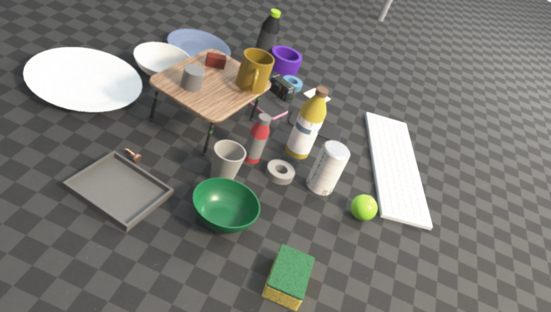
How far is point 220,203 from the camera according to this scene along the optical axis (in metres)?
1.116

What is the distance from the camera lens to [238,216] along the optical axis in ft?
3.620

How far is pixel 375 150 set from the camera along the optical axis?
1.434 meters

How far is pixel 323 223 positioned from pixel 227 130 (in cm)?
35.0

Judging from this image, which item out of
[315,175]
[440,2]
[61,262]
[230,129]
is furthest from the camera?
[440,2]

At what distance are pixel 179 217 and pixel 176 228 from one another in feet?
0.101

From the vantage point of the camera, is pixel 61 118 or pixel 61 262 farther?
pixel 61 118

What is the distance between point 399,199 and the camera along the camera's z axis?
129.8 cm

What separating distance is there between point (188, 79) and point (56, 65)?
0.375m

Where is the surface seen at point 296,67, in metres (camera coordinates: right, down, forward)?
(0.065, -0.273, 1.626)

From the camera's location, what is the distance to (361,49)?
1.949m

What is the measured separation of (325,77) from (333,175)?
58.3cm

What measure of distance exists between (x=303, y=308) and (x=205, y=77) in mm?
589

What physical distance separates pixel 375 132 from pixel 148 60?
664 millimetres

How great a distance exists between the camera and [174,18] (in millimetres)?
1691

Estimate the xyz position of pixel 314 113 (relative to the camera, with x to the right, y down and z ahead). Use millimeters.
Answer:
(91, -100, 1243)

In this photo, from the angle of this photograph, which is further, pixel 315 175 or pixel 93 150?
pixel 315 175

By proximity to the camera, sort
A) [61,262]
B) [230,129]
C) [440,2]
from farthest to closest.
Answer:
1. [440,2]
2. [230,129]
3. [61,262]

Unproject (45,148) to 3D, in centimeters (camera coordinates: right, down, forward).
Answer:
(-47.6, -1.5, 109.2)

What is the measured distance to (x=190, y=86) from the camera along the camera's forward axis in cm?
118.2

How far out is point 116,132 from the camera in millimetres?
1196

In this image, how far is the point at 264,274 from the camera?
3.331 ft
